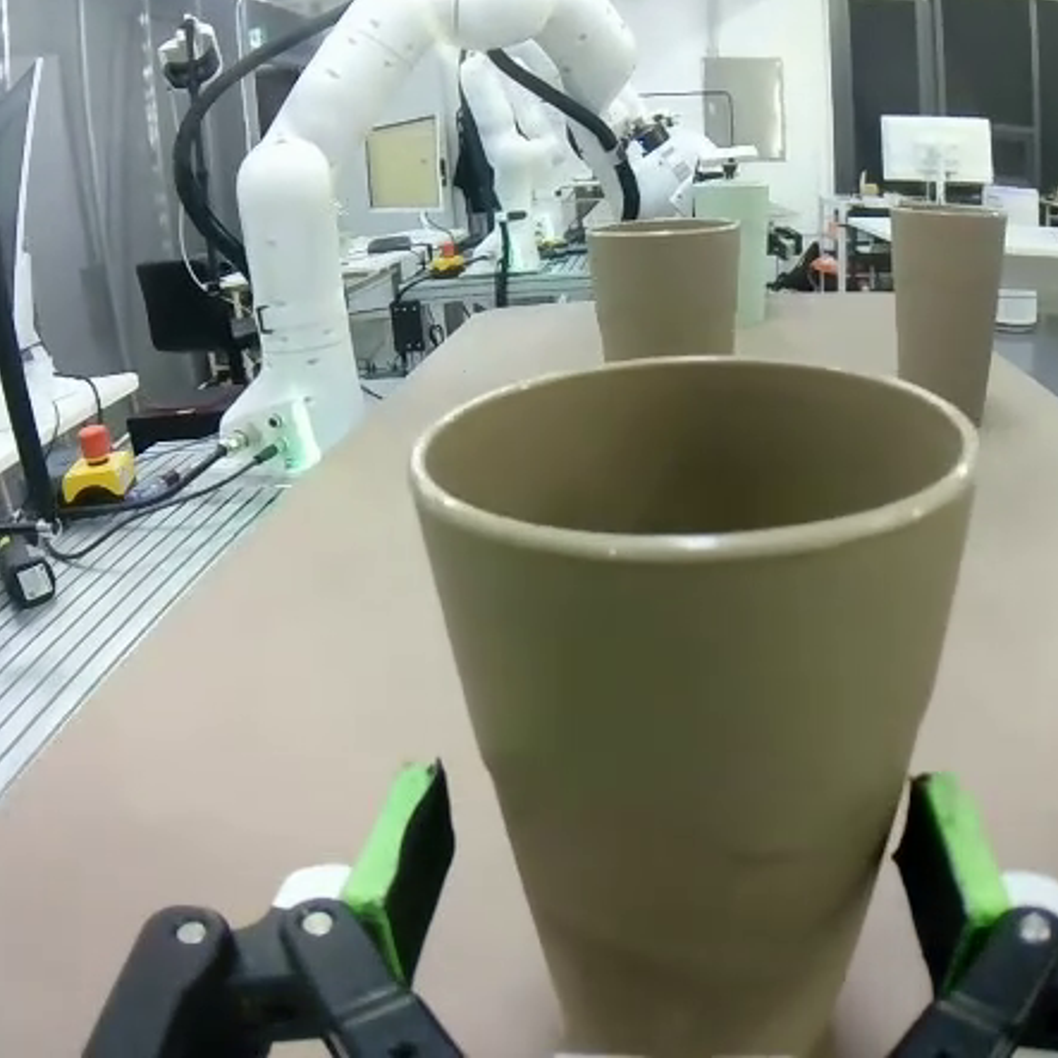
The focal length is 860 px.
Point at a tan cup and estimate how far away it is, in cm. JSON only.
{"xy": [693, 557], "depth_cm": 9.4}
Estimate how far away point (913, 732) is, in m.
0.128
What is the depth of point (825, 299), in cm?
109.7
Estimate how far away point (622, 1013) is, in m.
0.148
